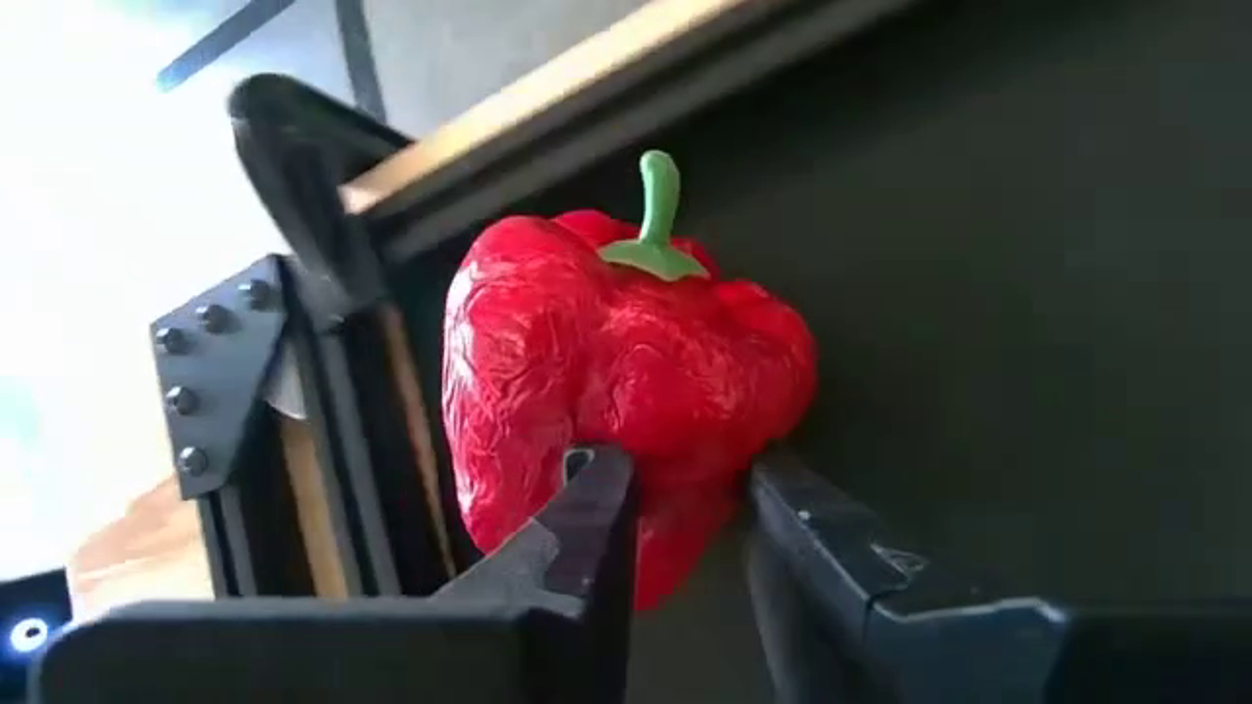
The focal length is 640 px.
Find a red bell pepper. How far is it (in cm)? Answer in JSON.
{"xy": [623, 382], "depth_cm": 10.4}
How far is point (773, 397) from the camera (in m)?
0.107
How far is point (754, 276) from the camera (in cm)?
15.1
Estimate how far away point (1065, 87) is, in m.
0.127
